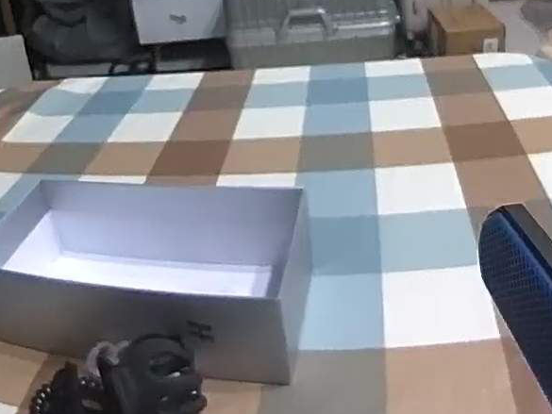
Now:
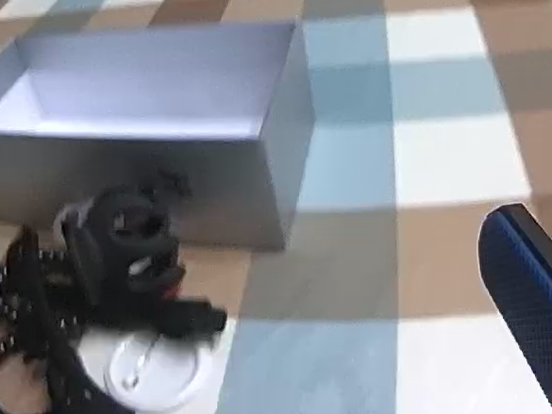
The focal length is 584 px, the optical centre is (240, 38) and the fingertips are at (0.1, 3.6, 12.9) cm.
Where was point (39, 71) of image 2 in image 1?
[60, 212]
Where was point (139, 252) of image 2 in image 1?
[170, 388]
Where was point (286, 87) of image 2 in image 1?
[294, 252]
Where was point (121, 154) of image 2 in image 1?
[150, 304]
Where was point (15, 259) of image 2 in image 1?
[57, 390]
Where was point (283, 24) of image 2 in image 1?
[288, 190]
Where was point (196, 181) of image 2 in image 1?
[218, 330]
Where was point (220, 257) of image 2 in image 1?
[235, 390]
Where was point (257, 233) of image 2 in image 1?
[267, 371]
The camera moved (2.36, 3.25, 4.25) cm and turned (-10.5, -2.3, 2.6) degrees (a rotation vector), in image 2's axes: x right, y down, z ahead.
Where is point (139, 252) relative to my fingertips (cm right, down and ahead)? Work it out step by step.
Same point in image 1: (170, 388)
Lens distortion: large, but it has little effect on this depth
Without the rotation = (170, 388) rotated by (10.5, 2.3, -2.6) degrees = (211, 257)
Shift in x = 211 - 139 = 72 px
Pixels from centre = 211 - 240 = -29 px
Depth = (focal length * move right - pixels from centre * move ahead) / shift = (584 * 2.36 - (-29) * 4.25) / 72 = (1378.24 - (-123.25)) / 72 = 1501.49 / 72 = 20.9 cm
Right of the camera: about -3.8 cm
Down from the camera: about 8.1 cm
Offset = (right, down, depth) - fingertips = (-3.8, 8.1, 20.9) - (0.1, 3.6, 12.9) = (-3.9, 4.5, 8.0) cm
Is that point where the fingertips would close? no
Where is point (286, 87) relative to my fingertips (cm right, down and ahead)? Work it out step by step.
Same point in image 1: (294, 252)
Lens distortion: too large to triangulate
Estimated depth: about 25.7 cm
Right of the camera = (x - centre x) * depth / focal length = (286 - 240) * 25.7 / 584 = 2.0 cm
Down from the camera = (y - centre y) * depth / focal length = (87 - 38) * 25.7 / 584 = 2.2 cm
Offset = (right, down, depth) - fingertips = (2.0, 2.2, 25.7) - (0.1, 3.6, 12.9) = (1.9, -1.4, 12.8) cm
Is that point where the fingertips would close? no
